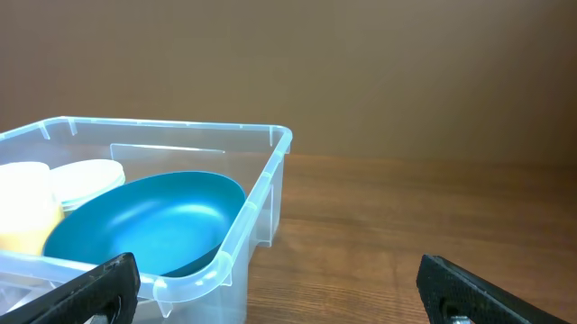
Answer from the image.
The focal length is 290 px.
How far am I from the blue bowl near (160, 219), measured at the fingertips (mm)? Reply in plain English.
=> The Euclidean distance from the gripper fingertips to the blue bowl near (160, 219) is 333 mm.
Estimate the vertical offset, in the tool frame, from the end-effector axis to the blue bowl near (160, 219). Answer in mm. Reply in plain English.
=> The up/down offset of the blue bowl near (160, 219) from the tool axis, in the end effector's frame, is 157 mm down.
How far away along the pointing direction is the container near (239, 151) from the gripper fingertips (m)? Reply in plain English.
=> The remaining forward travel before the fingers are even with the container near (239, 151) is 0.305 m.
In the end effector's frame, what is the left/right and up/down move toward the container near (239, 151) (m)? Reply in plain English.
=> In the tool frame, pointing the fingers straight at the container near (239, 151) calls for a shift of 0.067 m to the left and 0.087 m down.
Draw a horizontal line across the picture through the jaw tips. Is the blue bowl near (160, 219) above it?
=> Yes.
